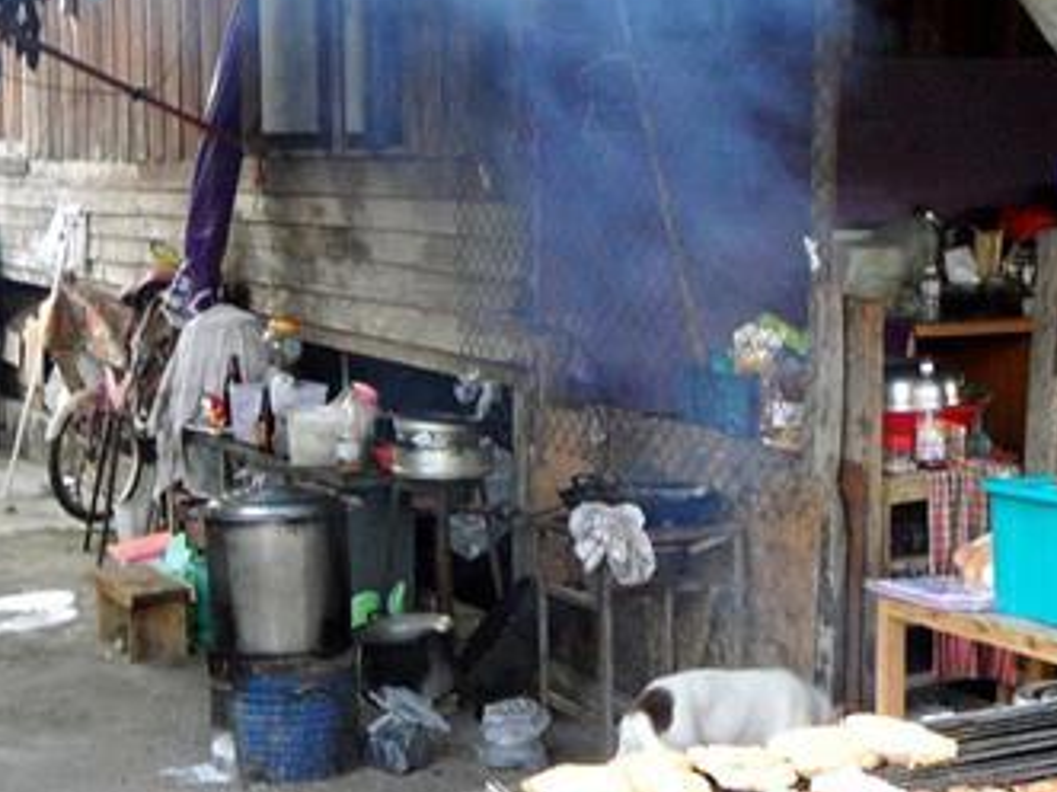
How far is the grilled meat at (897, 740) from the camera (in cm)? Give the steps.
Edge pixels: (834, 727), (951, 738)
True size ≈ 22.8 cm
Apparent size = √((951 − 834)² + (738 − 727)²) = 118 px
Focal length ≈ 1740 px
Distance from the camera = focal length × true size / apparent size = 1740 × 22.8 / 118 = 336.2 cm
